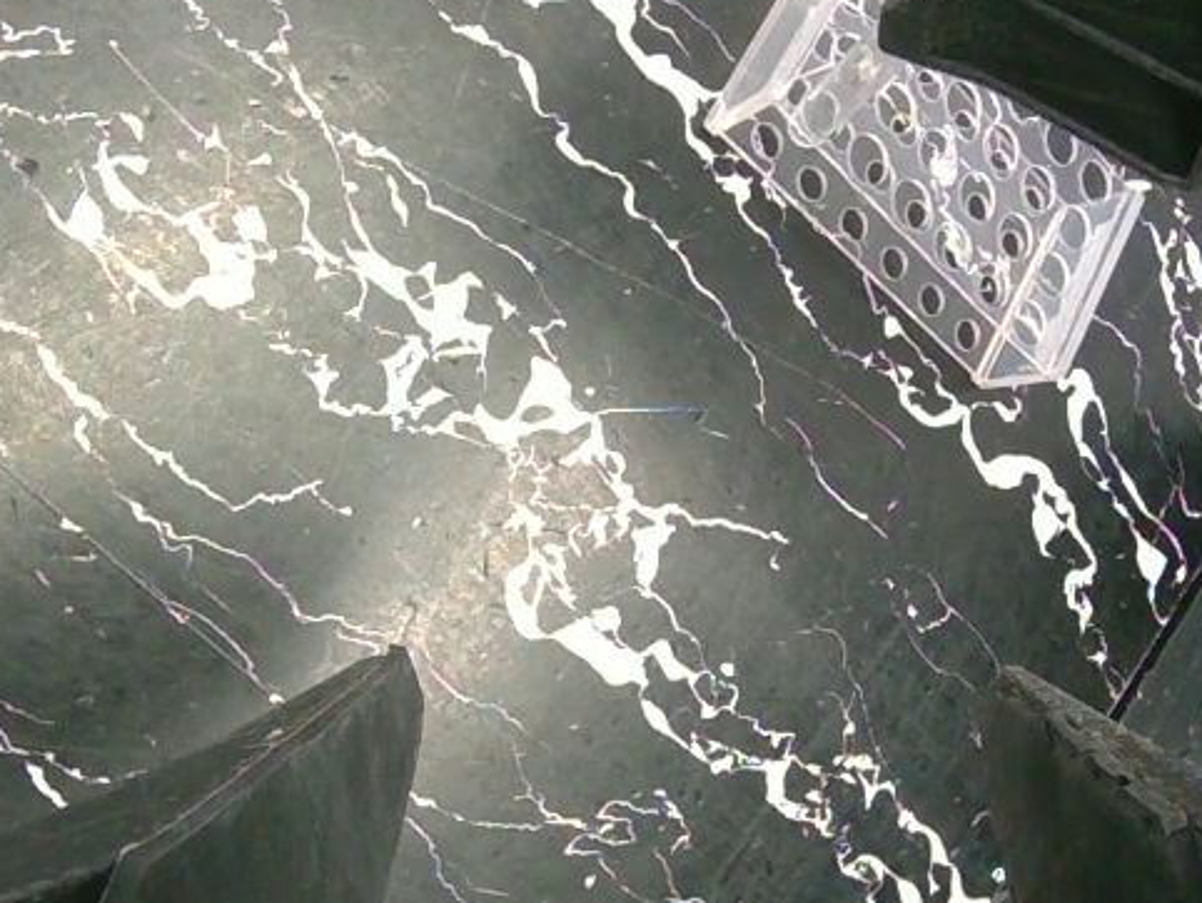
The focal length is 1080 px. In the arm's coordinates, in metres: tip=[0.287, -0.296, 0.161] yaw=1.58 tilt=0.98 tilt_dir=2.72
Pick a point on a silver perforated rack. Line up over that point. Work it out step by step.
Silver perforated rack: at (973, 205)
Going straight down, the gripper lands at: (398, 610)
Error right in the picture ≈ 0.192 m
Error up in the picture ≈ 0.130 m
Picture right, in the arm's axes = (cos(yaw), sin(yaw)) = (cos(1.58), sin(1.58)) = (-0.009, 1.000)
Picture up, in the arm's axes = (-sin(yaw), cos(yaw)) = (-1.000, -0.009)
Move = error right × picture right + error up × picture up = 0.192 × (-0.009, 1.000) + 0.130 × (-1.000, -0.009) = (-0.132, 0.191) m
Goal = tip + move = (0.287, -0.296) + (-0.132, 0.191) = (0.155, -0.105) m
Distance to move = √((-0.132)² + 0.191²) = 0.232 m
Lined up to begin with (within 0.02 m)? 0.232 ≥ 0.02, so no
